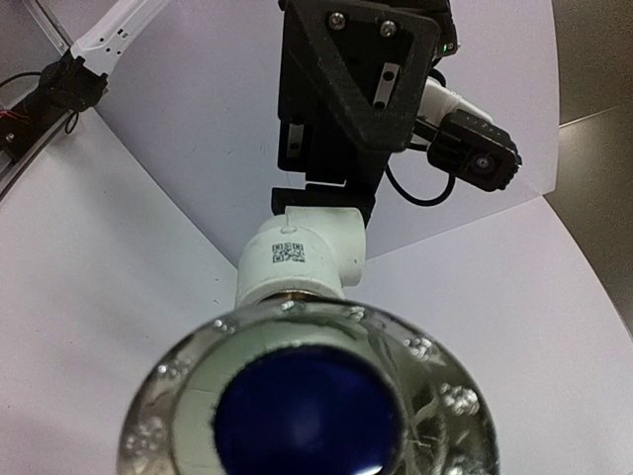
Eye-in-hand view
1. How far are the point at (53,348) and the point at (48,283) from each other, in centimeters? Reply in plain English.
Straight-line distance, the point at (53,348) to the point at (48,283): 9.2 cm.
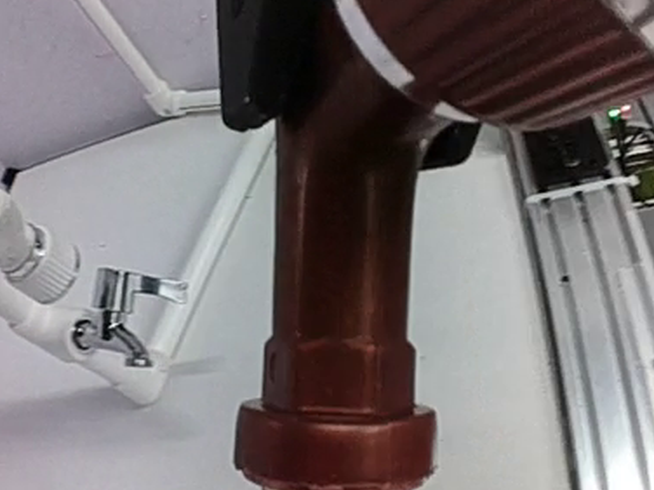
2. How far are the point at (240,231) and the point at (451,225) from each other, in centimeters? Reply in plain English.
Straight-line distance, the point at (240,231) to the point at (451,225): 21.5 cm.
